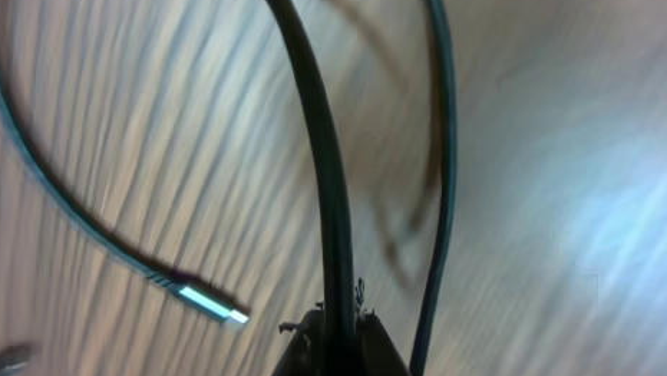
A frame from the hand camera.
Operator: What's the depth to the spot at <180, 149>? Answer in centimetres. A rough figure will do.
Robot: Estimated at 17 cm.
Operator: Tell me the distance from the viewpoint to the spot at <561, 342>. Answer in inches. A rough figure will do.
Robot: It's about 7 in away.
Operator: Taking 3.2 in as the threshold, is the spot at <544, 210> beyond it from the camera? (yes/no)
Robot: Yes.
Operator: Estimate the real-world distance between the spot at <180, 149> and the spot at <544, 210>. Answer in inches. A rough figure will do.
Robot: ~5 in
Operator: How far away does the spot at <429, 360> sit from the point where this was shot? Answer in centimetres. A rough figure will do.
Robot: 19 cm from the camera.
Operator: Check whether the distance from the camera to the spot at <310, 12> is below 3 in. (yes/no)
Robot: No.
